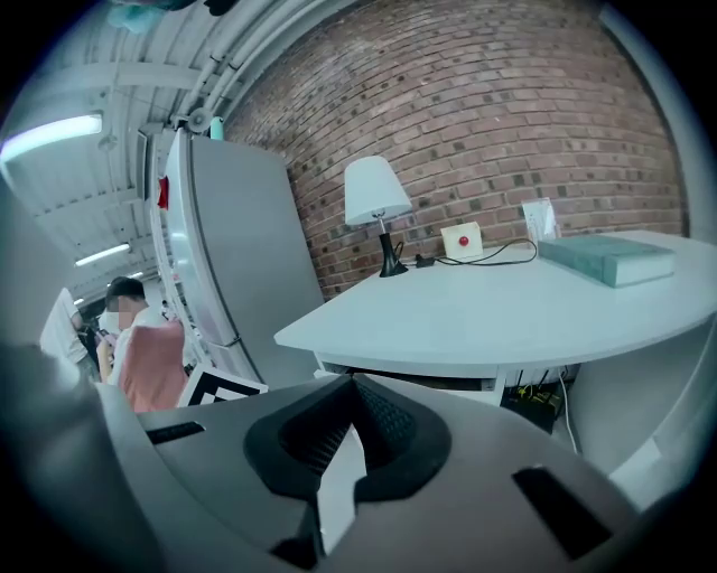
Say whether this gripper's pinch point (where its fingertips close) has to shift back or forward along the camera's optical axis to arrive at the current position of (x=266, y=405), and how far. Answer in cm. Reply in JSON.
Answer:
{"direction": "back", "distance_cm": 4.2}

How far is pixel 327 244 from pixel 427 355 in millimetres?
805

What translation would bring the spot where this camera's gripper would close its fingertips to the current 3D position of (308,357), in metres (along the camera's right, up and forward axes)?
(-0.219, -0.262, 0.643)

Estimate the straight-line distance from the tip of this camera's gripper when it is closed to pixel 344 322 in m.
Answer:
0.148

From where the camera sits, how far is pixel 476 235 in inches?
16.93

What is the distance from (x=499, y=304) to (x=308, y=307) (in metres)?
0.754

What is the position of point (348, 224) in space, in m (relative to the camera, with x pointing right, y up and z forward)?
(-0.025, 0.208, 0.514)

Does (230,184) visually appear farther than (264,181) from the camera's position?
No

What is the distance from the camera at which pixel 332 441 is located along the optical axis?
7.9cm

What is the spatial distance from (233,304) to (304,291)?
1.105ft

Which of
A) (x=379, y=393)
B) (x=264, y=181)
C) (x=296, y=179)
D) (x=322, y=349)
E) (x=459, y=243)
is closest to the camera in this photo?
(x=379, y=393)

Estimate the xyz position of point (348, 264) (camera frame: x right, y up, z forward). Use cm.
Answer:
(-4.0, 12.8, 83.6)

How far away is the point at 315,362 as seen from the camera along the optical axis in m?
0.776

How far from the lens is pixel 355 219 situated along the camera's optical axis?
47.7cm

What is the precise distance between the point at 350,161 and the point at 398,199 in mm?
443

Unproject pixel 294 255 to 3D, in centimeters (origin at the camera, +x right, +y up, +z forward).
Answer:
(-29.5, 16.3, 76.1)

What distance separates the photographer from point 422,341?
0.152 meters

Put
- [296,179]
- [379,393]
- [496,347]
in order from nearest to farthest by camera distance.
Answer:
1. [379,393]
2. [496,347]
3. [296,179]

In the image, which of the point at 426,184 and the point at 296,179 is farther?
the point at 296,179

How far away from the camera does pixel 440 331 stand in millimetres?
159

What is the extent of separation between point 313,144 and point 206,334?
1.020 metres

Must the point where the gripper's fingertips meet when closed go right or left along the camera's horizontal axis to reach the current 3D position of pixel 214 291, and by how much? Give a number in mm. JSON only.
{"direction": "left", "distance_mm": 449}

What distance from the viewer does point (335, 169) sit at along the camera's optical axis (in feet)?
2.302

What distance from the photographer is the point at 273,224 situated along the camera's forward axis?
2.227 ft

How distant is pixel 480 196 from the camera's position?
1.601 feet

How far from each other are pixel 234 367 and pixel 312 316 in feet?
1.399

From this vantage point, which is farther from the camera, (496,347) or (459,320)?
(459,320)
